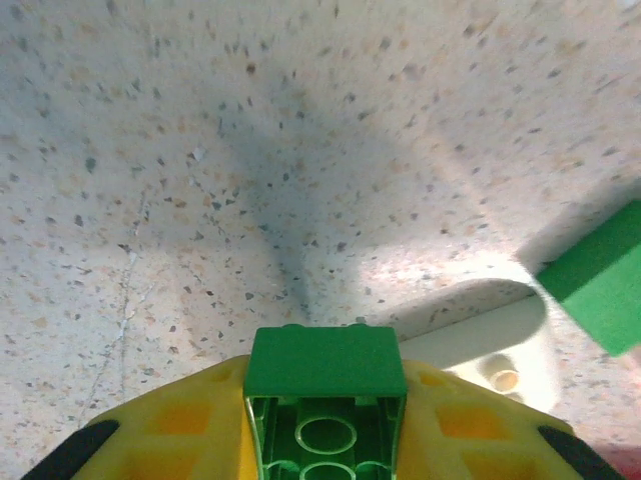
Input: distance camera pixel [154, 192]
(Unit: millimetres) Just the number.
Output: 115
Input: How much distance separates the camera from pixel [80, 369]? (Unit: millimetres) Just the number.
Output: 140
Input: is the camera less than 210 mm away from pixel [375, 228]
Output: Yes
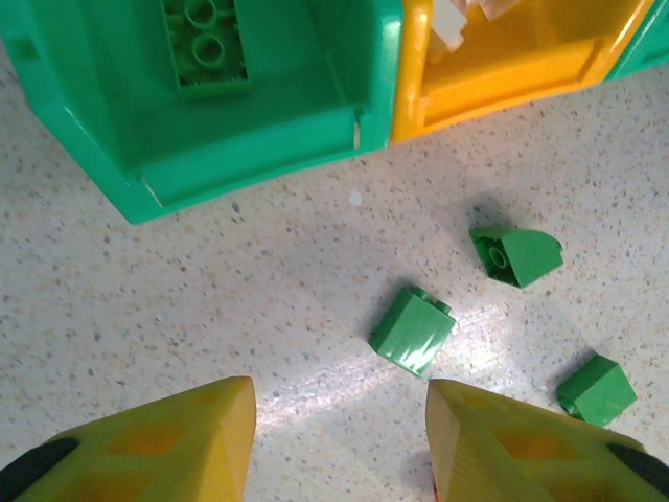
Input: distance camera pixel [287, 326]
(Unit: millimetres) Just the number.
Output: 222
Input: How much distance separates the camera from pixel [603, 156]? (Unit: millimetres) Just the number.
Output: 250
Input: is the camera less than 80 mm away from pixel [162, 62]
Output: No
